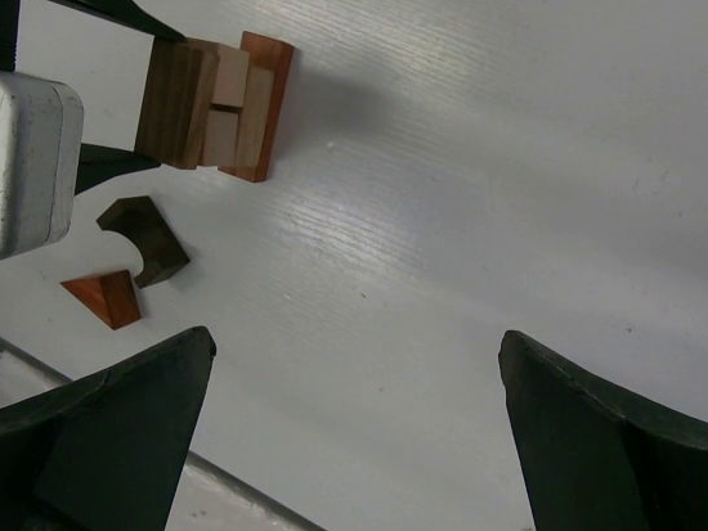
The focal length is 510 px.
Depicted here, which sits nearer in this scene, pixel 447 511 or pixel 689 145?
pixel 689 145

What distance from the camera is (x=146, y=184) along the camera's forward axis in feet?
1.26

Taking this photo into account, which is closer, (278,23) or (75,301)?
(278,23)

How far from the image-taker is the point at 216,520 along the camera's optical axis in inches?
16.82

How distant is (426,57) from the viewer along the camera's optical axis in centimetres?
29.5

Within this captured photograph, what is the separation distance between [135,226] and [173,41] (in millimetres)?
163

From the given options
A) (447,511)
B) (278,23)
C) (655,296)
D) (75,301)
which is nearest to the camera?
(655,296)

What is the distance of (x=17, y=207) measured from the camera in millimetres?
163

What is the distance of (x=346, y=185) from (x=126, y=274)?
7.94 inches

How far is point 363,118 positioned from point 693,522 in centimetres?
28.8

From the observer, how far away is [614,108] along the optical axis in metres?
0.27

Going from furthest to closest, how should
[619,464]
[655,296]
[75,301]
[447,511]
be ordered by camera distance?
[75,301], [447,511], [655,296], [619,464]

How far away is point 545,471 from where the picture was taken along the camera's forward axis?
0.11m

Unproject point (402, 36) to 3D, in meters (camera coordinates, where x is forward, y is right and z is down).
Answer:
(0.298, 0.028, -0.135)

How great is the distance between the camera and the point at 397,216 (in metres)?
0.32

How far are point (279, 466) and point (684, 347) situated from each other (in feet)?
0.97

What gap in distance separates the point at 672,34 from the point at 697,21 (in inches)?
0.45

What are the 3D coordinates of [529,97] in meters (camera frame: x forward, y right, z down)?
(0.280, 0.098, -0.094)

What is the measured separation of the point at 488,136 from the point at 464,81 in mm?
35

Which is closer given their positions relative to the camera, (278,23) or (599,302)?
(599,302)

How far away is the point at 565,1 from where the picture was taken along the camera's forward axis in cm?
26.5

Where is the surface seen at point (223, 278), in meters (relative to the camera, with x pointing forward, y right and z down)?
(0.378, -0.097, 0.010)

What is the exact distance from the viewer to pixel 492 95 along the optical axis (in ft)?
0.94
